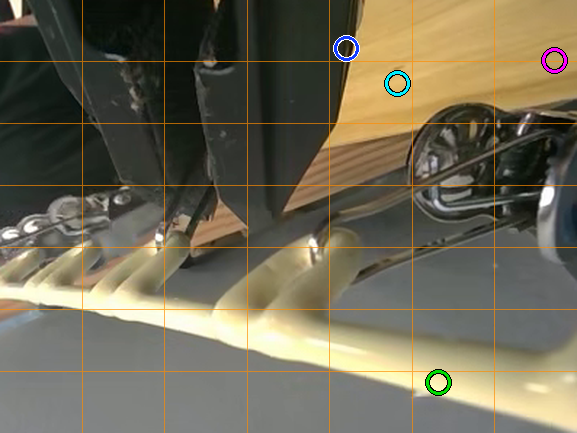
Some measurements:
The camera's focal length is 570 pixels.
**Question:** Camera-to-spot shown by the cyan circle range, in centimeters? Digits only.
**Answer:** 39.2

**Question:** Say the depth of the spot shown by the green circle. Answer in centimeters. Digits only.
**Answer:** 6.5

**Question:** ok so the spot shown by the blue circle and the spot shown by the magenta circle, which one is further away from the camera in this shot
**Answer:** spot shown by the magenta circle

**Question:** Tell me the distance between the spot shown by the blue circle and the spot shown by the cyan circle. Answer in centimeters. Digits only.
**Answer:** 34.0

